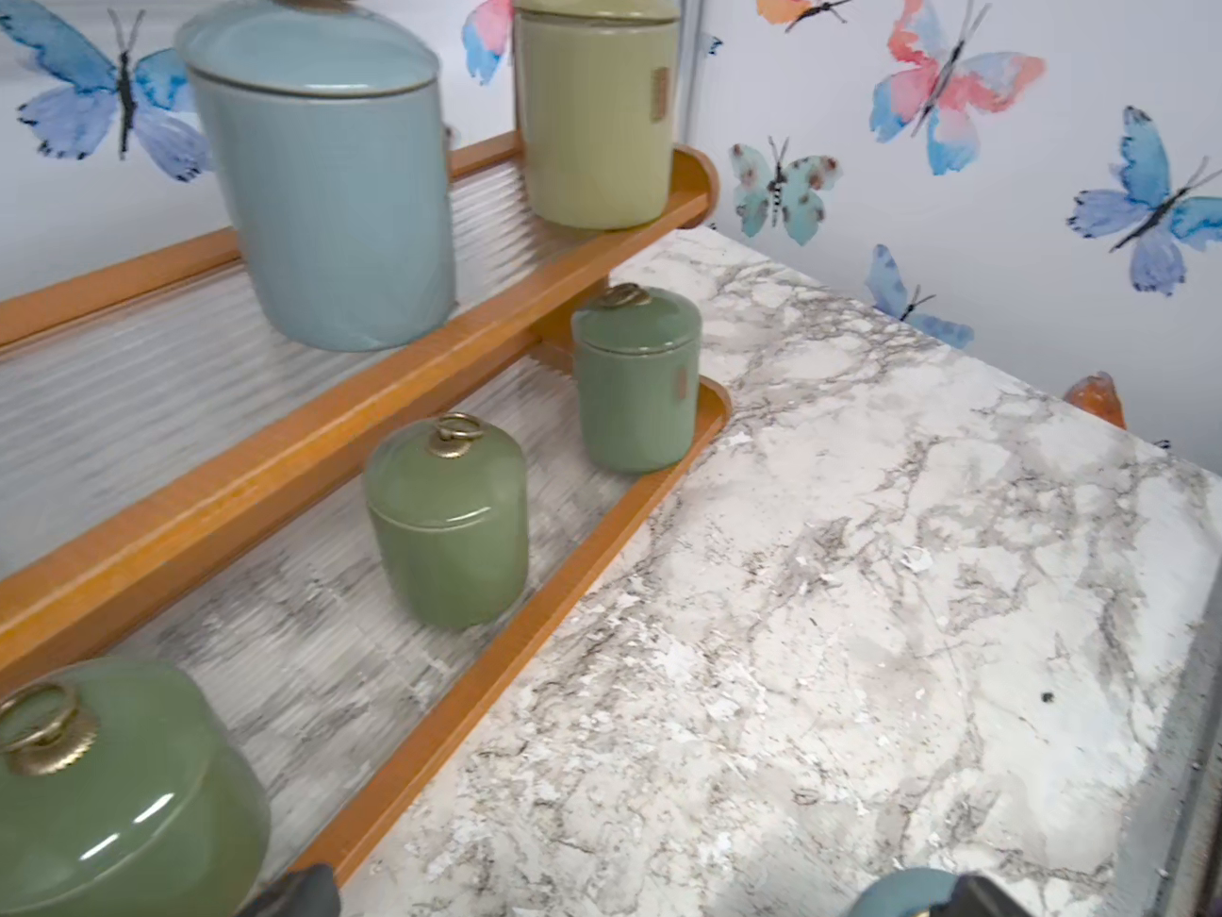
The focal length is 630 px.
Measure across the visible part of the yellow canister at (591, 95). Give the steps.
True span: about 7.3 cm
Opposite edges: (519, 95), (673, 95)
Span in the image = 673 - 519 = 154 px
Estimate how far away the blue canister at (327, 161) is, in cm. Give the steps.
True span: about 7.5 cm
Opposite edges: (224, 195), (443, 125)
Span in the image = sqrt((443 - 224)^2 + (195 - 125)^2) = 230 px
Distance from the camera = focal length * true span / span in the image = 630 * 7.5 / 230 = 20.5 cm
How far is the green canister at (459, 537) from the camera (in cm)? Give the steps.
True span: about 9.7 cm
Opposite edges: (430, 420), (481, 623)
Span in the image = sqrt((481 - 430)^2 + (623 - 420)^2) = 209 px
Distance from the camera = focal length * true span / span in the image = 630 * 9.7 / 209 = 29.2 cm
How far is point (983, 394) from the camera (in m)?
0.58
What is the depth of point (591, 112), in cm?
29.1
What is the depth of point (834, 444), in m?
0.51
